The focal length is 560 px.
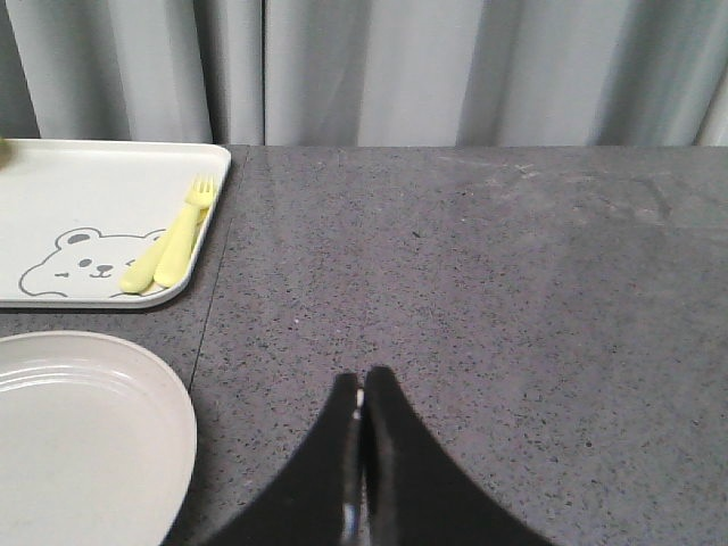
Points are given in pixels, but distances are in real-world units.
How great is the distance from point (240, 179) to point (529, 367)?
1.146ft

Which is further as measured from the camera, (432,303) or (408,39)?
(408,39)

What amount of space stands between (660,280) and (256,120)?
17.47 inches

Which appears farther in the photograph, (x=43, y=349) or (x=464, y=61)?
(x=464, y=61)

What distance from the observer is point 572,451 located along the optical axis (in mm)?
328

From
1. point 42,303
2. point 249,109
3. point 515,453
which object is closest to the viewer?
point 515,453

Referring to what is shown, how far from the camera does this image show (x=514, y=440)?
13.05 inches

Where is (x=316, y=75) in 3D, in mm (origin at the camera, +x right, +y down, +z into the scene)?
(-49, -205, 627)

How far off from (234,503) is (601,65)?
0.589 metres

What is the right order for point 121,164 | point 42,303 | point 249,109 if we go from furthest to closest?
point 249,109 → point 121,164 → point 42,303

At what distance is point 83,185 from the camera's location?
0.547 metres

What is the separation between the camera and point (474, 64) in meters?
0.622

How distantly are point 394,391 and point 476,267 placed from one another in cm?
38.1

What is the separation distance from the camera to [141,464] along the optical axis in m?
0.308

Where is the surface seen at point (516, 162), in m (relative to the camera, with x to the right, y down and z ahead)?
(0.178, -0.111, 0.640)

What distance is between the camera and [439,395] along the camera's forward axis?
35.7 centimetres

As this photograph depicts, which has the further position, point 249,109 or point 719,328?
point 249,109

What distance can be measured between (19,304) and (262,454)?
0.215 metres

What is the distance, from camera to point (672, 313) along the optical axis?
43.3cm

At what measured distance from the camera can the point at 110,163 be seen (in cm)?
58.7

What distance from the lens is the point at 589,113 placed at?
0.668 meters

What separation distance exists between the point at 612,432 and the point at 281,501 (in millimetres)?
323

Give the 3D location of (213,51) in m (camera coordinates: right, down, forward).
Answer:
(-0.160, -0.226, 0.612)
